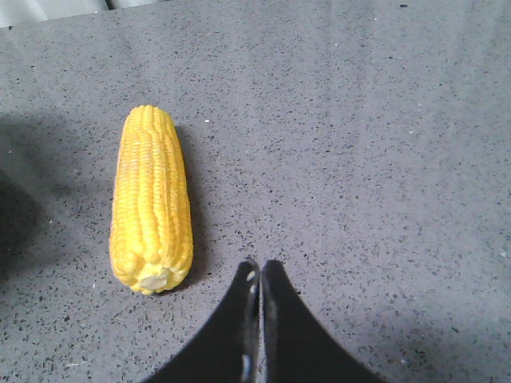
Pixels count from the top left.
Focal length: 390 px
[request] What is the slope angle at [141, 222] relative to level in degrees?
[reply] 5 degrees
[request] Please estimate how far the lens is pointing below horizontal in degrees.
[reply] 51 degrees
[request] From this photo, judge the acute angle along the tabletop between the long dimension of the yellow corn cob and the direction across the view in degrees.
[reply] 81 degrees
